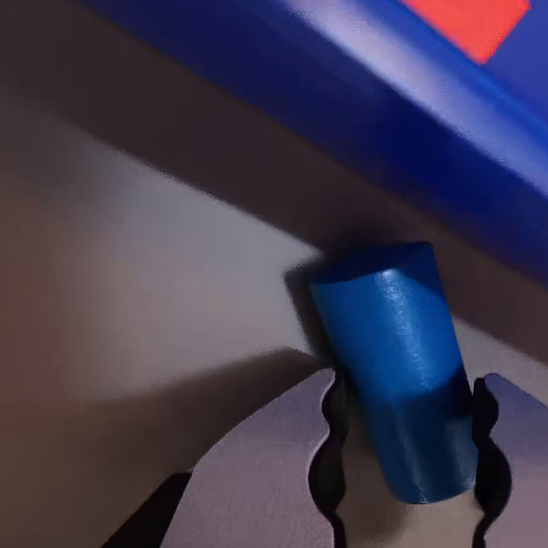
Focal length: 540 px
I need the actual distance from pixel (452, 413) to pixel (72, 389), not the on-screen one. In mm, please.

90

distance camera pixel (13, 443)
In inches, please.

5.4

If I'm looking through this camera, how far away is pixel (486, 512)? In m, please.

0.090

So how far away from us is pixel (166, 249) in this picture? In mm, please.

139

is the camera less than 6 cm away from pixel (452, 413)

no

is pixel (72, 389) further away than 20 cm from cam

no

